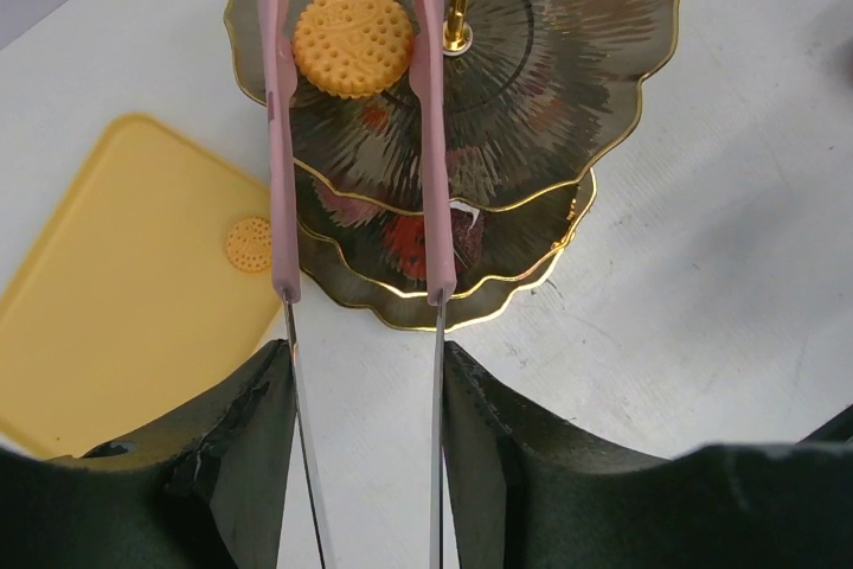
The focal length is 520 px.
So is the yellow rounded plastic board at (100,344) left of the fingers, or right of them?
left

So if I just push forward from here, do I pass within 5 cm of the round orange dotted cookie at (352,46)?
yes

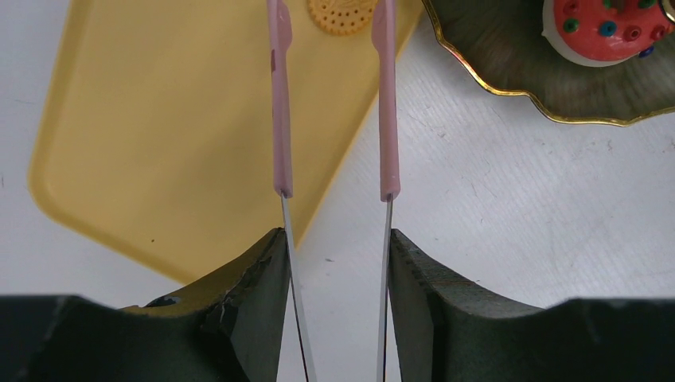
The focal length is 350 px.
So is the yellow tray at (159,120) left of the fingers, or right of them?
left

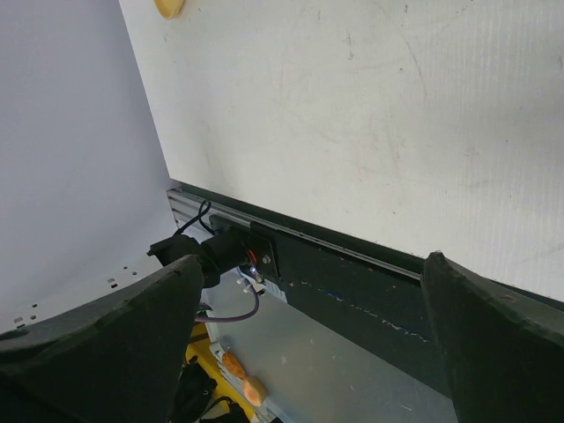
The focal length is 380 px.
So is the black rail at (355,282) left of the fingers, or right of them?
right

